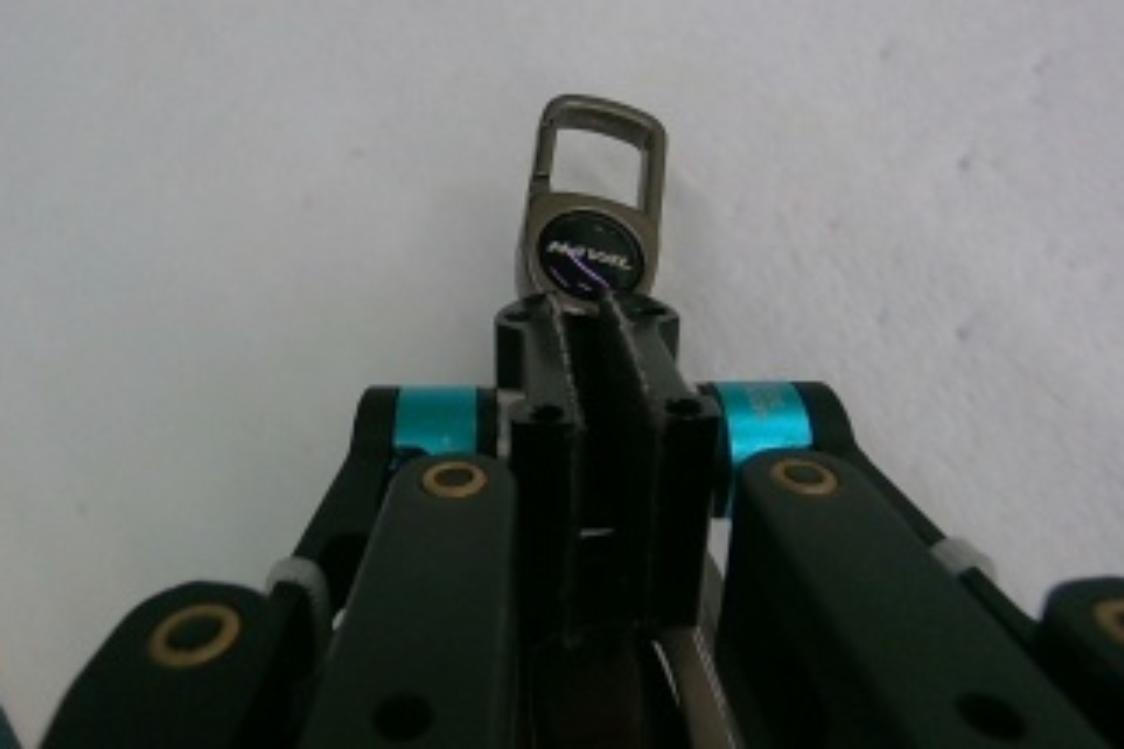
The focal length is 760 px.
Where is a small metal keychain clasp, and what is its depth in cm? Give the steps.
Location: (590, 236)
Endpoints: (578, 310), (613, 103)
Span in pixels = √((613 − 578)² + (310 − 103)²) = 210 px
Real span ≈ 3.4 cm
Distance from the camera = focal length × real span / span in pixels = 760 × 3.4 / 210 = 12.3 cm
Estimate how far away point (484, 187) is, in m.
0.152
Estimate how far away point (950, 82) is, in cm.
14.7
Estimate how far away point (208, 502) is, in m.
0.140
